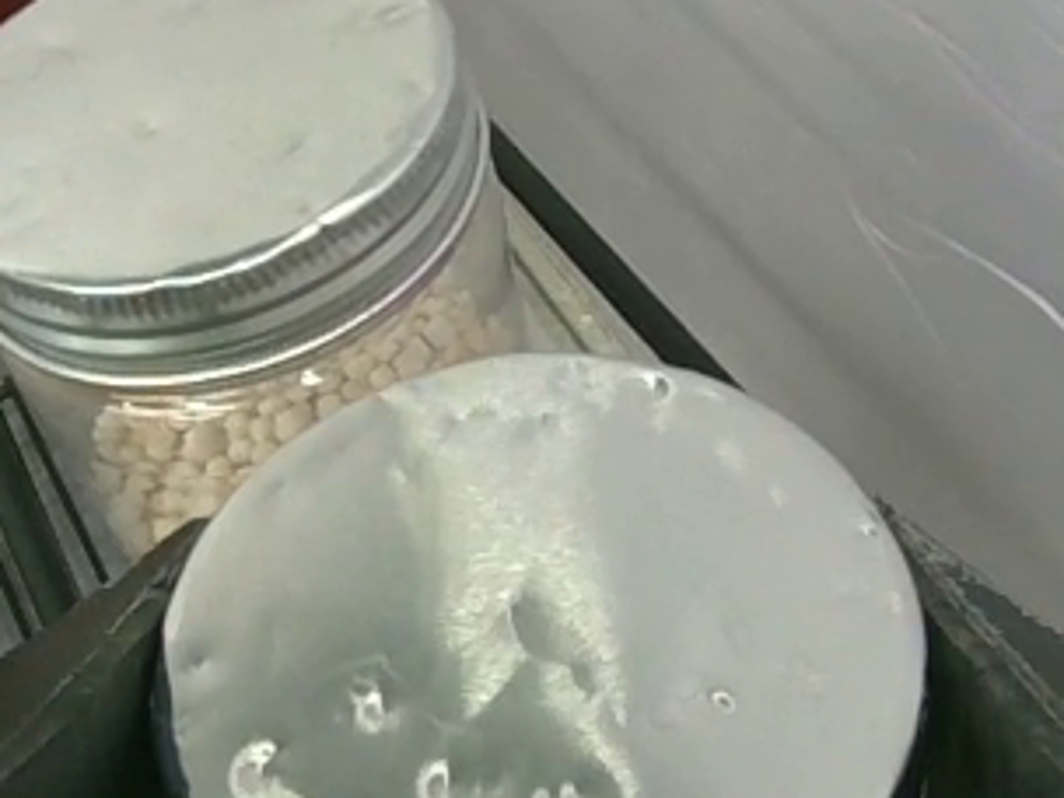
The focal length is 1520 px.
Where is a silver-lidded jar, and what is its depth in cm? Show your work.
Position in the image: (537, 701)
Endpoints: (176, 784), (918, 784)
Size in pixels = 918 - 176 = 742 px
Physical size ~ 5.1 cm
Depth = focal length * physical size / size in pixels = 1520 * 5.1 / 742 = 10.4 cm
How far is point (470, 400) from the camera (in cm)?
12.4
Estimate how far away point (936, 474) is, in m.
0.365
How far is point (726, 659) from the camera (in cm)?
10.9
